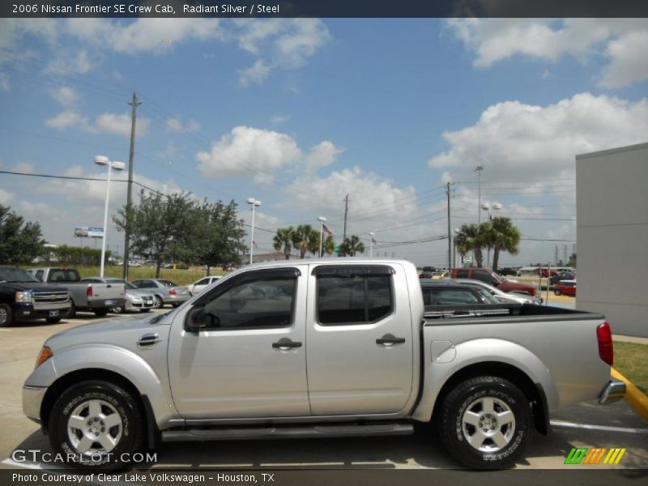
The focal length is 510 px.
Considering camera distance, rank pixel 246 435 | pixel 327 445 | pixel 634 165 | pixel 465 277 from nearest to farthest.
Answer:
pixel 246 435, pixel 327 445, pixel 634 165, pixel 465 277

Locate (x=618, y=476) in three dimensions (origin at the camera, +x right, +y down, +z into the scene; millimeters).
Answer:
(2590, 2056, 4523)

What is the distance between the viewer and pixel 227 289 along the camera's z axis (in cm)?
480

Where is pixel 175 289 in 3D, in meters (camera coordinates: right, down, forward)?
(-6.73, 2.11, 23.28)

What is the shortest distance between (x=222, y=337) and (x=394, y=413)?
169 centimetres

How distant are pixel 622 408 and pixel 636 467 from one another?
2.35 meters

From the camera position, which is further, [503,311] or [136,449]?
[503,311]

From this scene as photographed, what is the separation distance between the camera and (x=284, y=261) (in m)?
5.00

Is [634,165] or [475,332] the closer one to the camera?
[475,332]

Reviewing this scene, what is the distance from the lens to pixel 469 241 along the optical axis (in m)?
50.1

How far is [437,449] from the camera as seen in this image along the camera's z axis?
5160mm

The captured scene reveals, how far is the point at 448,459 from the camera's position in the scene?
15.9 ft

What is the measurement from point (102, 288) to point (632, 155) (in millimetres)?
16499

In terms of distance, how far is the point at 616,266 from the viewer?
43.7ft

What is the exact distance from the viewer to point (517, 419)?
15.0ft

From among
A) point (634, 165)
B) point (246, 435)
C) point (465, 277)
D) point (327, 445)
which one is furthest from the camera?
point (465, 277)

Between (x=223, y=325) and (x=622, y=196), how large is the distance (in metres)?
12.2

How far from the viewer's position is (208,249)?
36656mm

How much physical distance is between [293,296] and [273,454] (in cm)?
159

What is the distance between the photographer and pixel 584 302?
46.0 feet

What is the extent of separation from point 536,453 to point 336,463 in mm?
1997

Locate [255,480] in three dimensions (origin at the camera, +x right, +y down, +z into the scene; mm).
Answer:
(-587, 2039, 4410)

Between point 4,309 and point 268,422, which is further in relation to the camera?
point 4,309
